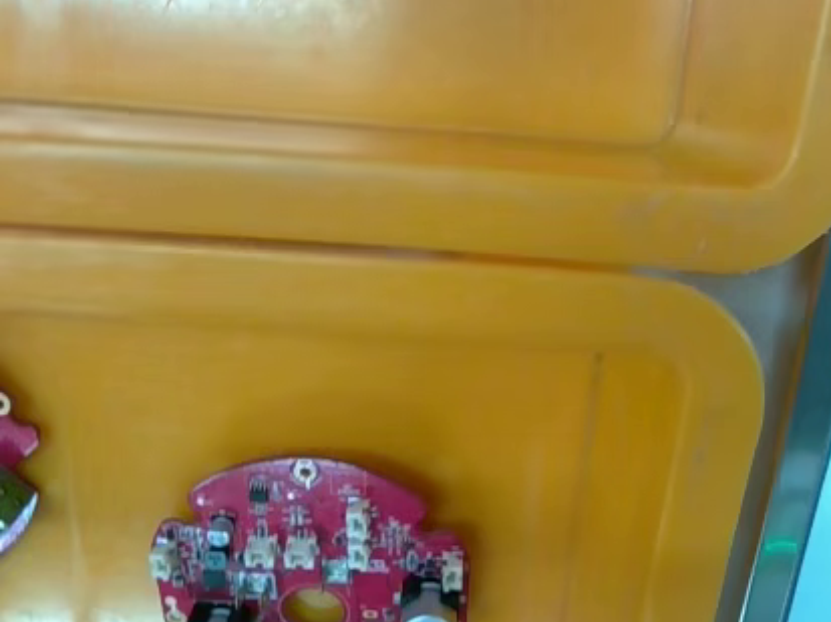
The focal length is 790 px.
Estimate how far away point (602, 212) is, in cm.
14.1
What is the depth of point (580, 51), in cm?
19.1
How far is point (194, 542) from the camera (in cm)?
22.3
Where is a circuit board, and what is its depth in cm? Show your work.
Position in the image: (240, 582)
Edges: (151, 544), (466, 612)
Size in the image = sqrt((466 - 151)^2 + (612 - 544)^2) = 322 px
Real size: about 9.2 cm
Depth = focal length * real size / size in the image = 790 * 9.2 / 322 = 22.6 cm
